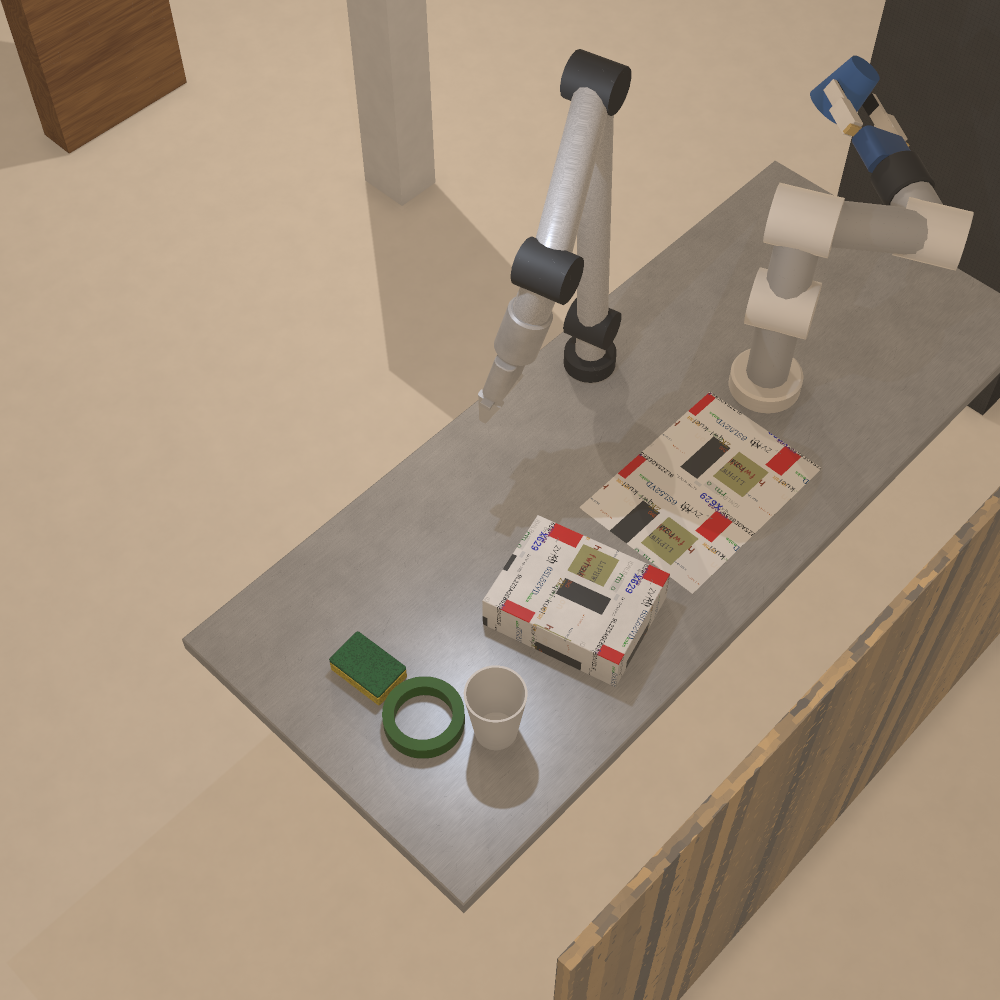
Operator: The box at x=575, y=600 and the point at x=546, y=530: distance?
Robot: Roughly 12 cm
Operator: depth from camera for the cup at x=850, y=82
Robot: Roughly 216 cm
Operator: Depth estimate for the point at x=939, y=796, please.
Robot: Roughly 260 cm
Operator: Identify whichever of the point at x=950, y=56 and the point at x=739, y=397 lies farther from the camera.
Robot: The point at x=950, y=56
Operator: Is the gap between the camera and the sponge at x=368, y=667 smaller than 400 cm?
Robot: Yes
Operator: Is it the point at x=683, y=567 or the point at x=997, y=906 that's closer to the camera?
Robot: The point at x=683, y=567
